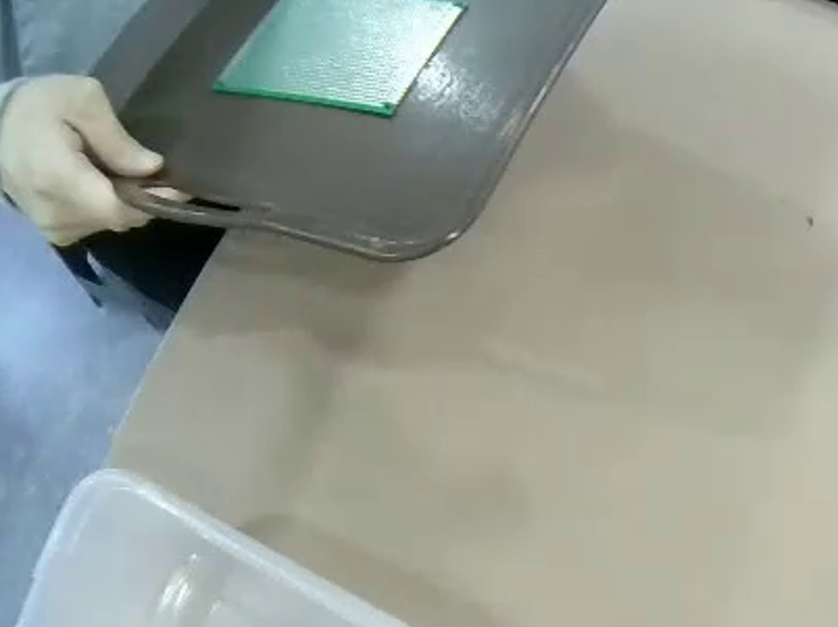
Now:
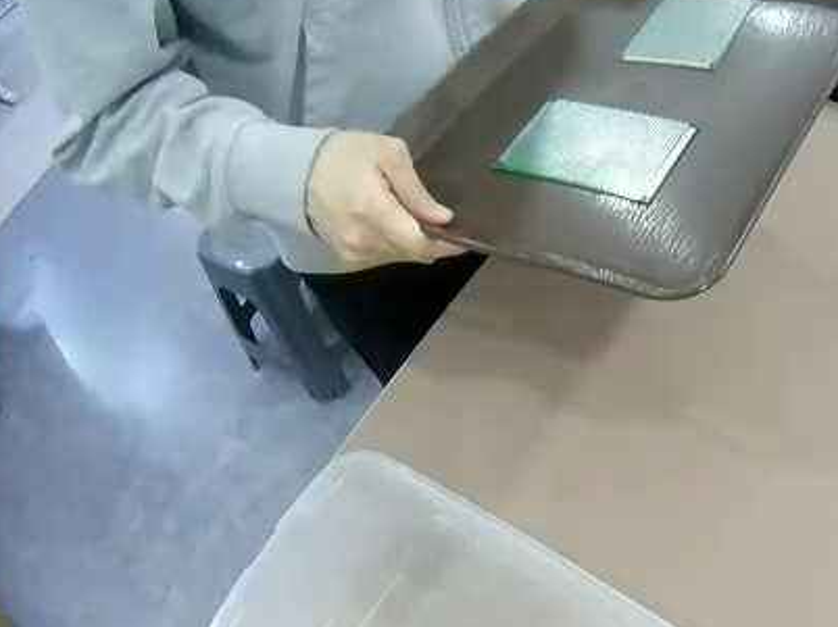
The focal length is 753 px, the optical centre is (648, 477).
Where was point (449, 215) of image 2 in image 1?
[157, 163]
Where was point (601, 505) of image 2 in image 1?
[400, 482]
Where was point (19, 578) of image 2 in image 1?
out of view
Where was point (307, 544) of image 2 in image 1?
[74, 583]
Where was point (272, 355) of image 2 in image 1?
[111, 288]
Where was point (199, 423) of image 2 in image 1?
[48, 374]
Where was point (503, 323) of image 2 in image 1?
[279, 265]
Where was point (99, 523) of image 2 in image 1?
out of view
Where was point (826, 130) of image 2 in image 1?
out of view
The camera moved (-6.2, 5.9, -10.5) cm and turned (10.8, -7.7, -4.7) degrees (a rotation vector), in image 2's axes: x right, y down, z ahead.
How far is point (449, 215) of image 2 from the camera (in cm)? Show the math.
Match in image 1: (157, 163)
Lens distortion: too large to triangulate
Depth by eye ≈ 45.8 cm
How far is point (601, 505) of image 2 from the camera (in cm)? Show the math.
Match in image 1: (400, 482)
Lens distortion: too large to triangulate
Depth by eye ≈ 57.3 cm
